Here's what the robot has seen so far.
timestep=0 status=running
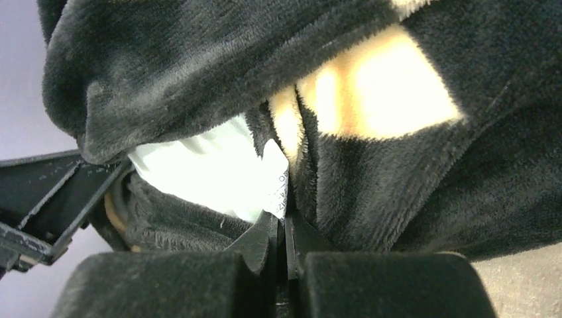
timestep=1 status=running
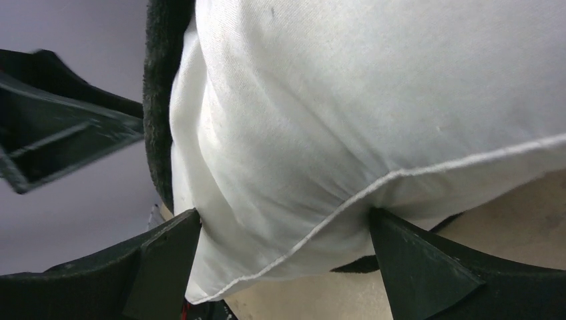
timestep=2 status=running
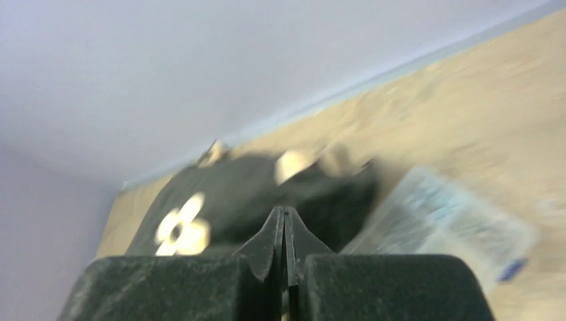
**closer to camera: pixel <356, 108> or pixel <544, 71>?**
pixel <544, 71>

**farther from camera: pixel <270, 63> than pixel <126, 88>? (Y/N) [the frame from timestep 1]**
N

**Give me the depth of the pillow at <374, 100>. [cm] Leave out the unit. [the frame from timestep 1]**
8.9

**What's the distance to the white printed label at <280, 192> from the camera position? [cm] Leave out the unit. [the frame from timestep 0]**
12.1

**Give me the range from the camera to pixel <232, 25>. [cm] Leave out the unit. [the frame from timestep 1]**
9.8

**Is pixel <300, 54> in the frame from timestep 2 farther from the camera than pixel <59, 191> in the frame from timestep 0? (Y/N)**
Y

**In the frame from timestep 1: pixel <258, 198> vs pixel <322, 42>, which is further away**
pixel <258, 198>

